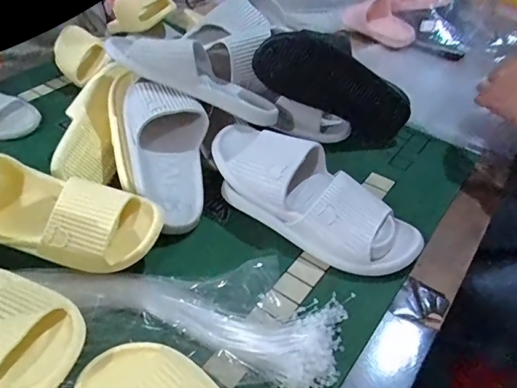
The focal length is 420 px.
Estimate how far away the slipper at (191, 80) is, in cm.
63.1
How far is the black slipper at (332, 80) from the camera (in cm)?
69.6
